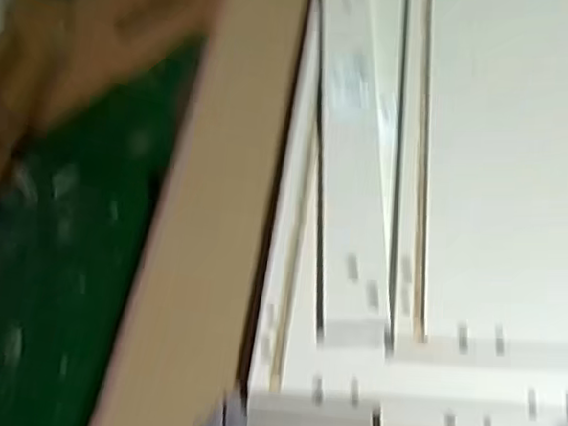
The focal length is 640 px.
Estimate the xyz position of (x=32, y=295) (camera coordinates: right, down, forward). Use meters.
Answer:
(-0.590, 0.194, 1.586)

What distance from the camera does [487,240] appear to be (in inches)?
23.43

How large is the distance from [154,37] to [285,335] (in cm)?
178.2

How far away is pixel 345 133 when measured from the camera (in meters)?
0.685

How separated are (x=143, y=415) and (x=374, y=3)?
0.541 m

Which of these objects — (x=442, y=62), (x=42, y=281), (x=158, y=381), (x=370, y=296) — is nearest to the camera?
(x=370, y=296)

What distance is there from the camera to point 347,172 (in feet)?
2.151

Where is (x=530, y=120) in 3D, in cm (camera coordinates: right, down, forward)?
(26.0, -9.8, 65.2)

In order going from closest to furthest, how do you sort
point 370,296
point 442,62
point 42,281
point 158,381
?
point 370,296
point 158,381
point 442,62
point 42,281

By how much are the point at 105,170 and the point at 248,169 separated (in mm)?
1054

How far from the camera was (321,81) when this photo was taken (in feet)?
2.401

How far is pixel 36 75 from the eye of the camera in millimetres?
1760

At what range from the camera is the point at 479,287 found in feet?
1.873

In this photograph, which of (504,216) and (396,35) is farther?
(396,35)

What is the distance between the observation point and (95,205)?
5.474ft

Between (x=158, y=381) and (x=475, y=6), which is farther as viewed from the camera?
(x=475, y=6)

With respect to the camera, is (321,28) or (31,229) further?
(31,229)

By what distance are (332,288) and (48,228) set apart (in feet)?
4.276

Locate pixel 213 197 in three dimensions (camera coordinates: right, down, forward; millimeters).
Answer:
(-79, -18, 740)

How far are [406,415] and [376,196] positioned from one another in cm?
21.4

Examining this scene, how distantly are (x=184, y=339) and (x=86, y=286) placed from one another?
3.251 ft

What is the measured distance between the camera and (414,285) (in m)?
0.571

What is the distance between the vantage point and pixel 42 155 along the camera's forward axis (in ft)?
5.887
